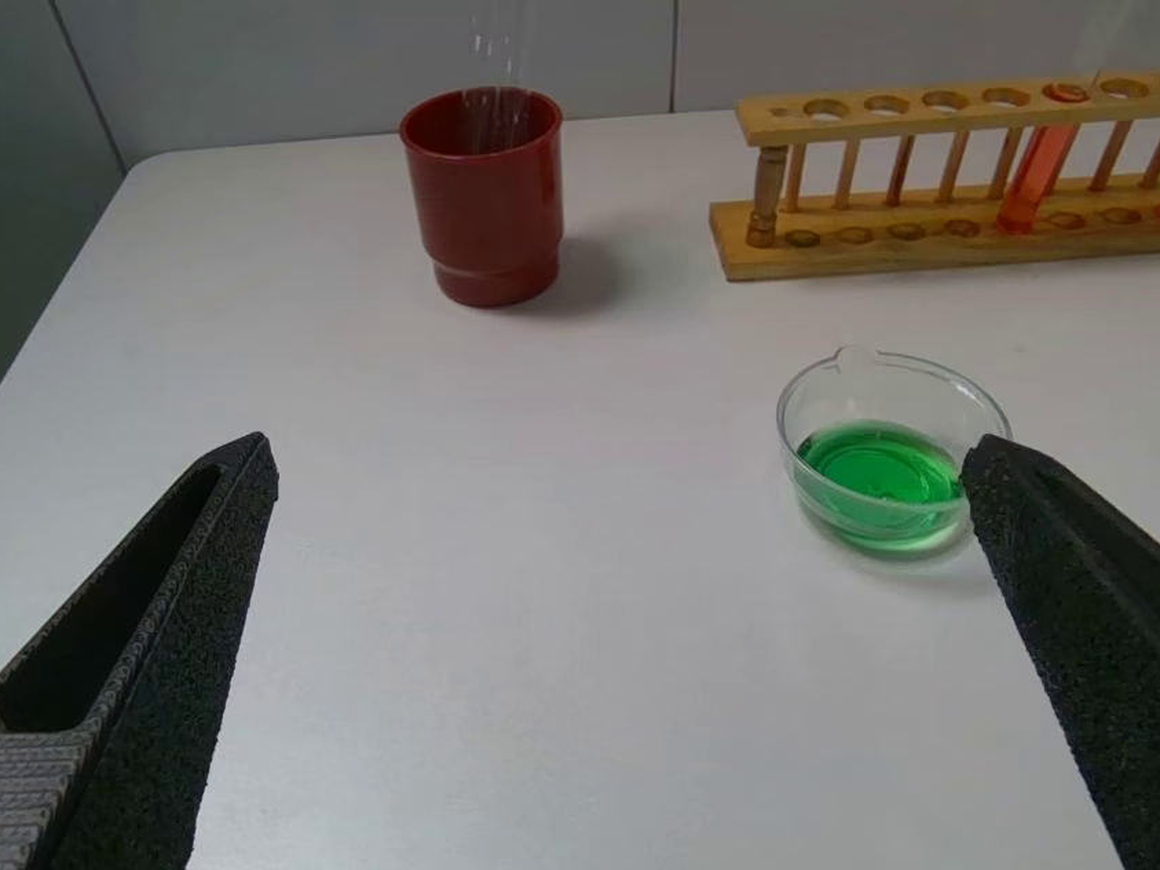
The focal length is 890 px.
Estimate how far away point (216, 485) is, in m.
0.11
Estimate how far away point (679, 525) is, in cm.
37.0
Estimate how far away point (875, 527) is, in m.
0.34
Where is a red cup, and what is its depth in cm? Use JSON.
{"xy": [485, 194], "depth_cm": 43.2}
